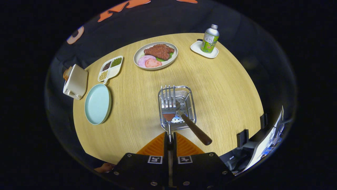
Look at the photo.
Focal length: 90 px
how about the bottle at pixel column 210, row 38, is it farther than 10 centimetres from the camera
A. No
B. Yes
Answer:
B. Yes
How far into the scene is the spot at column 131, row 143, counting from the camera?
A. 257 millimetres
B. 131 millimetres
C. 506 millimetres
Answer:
A. 257 millimetres
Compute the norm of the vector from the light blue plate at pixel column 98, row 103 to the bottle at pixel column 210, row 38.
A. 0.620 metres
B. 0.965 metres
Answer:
A. 0.620 metres
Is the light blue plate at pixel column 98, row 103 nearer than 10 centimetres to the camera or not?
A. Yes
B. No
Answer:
B. No
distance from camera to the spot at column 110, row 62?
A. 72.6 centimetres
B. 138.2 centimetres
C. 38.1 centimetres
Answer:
C. 38.1 centimetres
